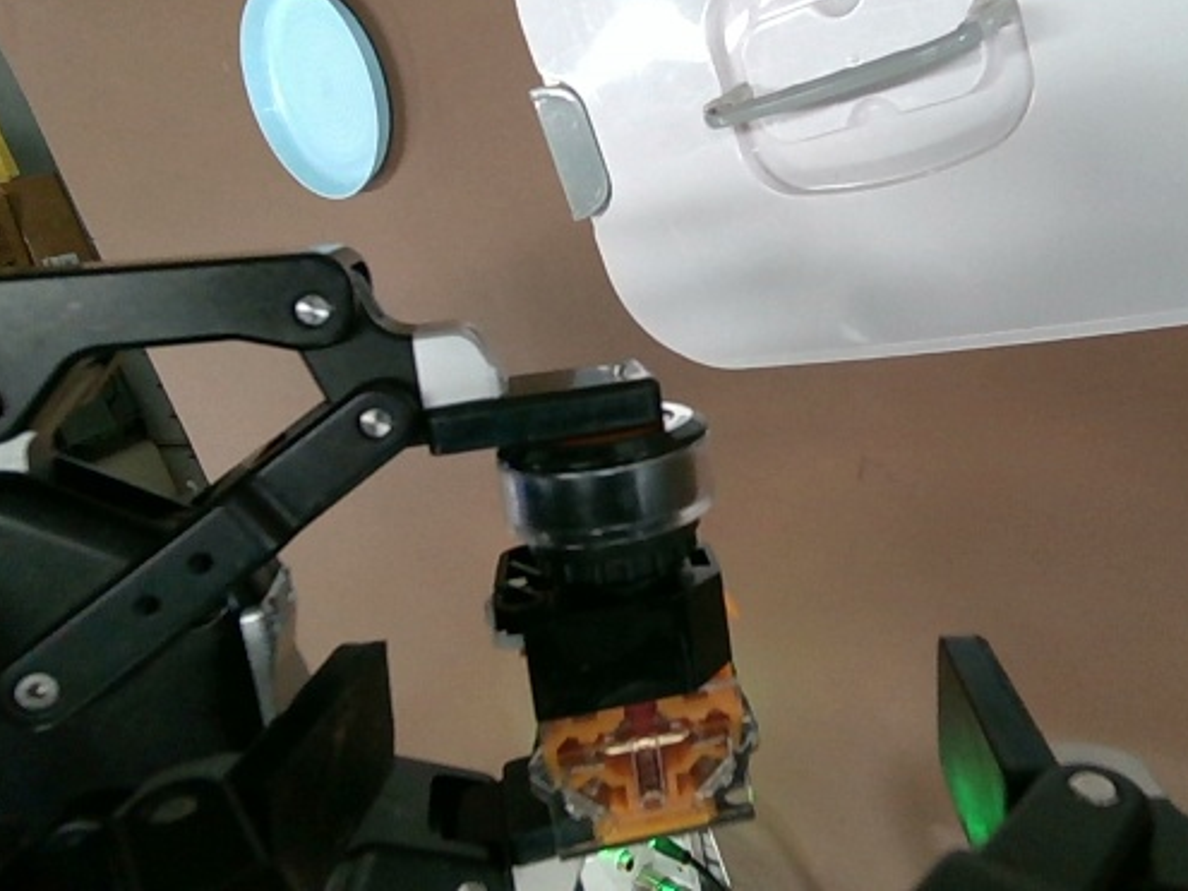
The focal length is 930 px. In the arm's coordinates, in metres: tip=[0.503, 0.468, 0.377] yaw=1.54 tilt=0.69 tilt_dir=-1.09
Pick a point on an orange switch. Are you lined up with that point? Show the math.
Orange switch: pixel (637, 760)
Going straight down, the gripper lands at: (664, 656)
Gap right in the image ≈ 0.008 m, after correcting for the viewing angle (in raw pixels, the point is left of the landing spot)
Gap up in the image ≈ -0.003 m
Image right, in the arm's axes = (cos(yaw), sin(yaw)) = (cos(1.54), sin(1.54)) = (0.031, 1.000)
Image up, in the arm's axes = (-sin(yaw), cos(yaw)) = (-1.000, 0.031)
Move = gap right × image right + gap up × image up = 0.008 × (0.031, 1.000) + (-0.003) × (-1.000, 0.031) = (0.003, 0.008) m
Target = tip + move = (0.503, 0.468) + (0.003, 0.008) = (0.506, 0.476) m
Length of the move = √(0.003² + 0.008²) = 0.009 m
Lined up (within 0.02 m)? 0.009 < 0.02, so yes
